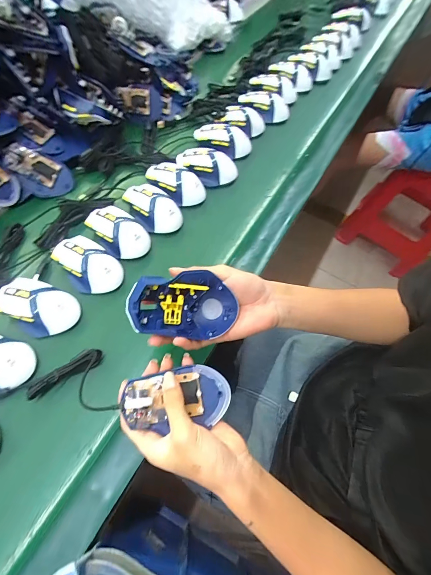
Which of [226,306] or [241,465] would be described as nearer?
[241,465]

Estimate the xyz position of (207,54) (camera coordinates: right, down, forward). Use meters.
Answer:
(-0.023, -0.639, 0.798)

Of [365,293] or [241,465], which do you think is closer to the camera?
[241,465]

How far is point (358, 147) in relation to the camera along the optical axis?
3.453 feet

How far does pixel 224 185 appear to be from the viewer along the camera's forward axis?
1.876 feet

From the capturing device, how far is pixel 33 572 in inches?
11.50

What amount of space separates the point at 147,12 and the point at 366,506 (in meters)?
0.979

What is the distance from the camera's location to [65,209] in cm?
49.0

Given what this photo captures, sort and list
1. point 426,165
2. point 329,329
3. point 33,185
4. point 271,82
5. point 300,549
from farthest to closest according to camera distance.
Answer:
point 426,165, point 271,82, point 33,185, point 329,329, point 300,549

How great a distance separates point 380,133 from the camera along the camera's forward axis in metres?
0.997

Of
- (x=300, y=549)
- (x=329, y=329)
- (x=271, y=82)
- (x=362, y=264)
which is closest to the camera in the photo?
(x=300, y=549)

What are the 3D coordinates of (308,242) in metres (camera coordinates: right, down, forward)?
(0.512, -0.242, 1.576)

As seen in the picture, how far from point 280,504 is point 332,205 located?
1394 millimetres

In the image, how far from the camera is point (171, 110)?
65.0 centimetres

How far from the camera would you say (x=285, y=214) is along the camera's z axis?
1.782 feet

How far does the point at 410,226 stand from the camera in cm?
148.1

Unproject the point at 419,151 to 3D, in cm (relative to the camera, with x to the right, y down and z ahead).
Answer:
(64.5, -42.7, 92.8)

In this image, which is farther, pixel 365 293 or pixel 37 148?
pixel 37 148

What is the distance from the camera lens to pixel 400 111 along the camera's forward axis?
1331 millimetres

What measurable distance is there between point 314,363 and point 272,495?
251mm

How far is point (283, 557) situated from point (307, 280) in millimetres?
1596

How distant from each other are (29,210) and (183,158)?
29.8 cm

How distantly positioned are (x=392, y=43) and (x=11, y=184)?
1.113 metres
